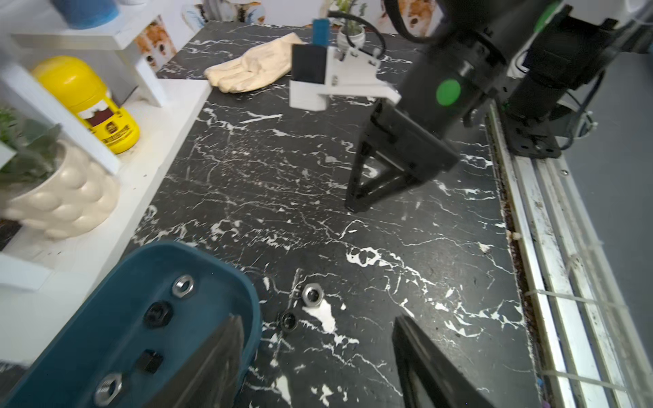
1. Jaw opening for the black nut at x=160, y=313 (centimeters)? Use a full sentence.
In reality, the black nut at x=160, y=313 is 3.1 cm wide.
